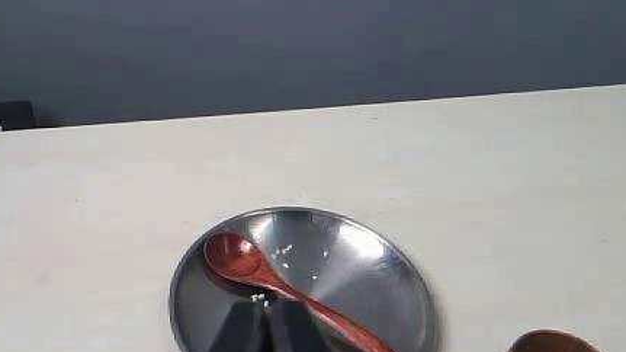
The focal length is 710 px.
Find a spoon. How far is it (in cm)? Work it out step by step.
Location: (230, 255)
Edges: (205, 241), (383, 340)
Size in pixels = √((383 − 205)² + (340 − 241)²) = 204 px
Real size ≈ 16.0 cm
Distance = focal length × real size / size in pixels = 710 × 16.0 / 204 = 55.7 cm
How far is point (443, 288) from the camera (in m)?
0.593
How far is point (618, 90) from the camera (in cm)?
85.4
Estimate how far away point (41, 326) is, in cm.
53.2
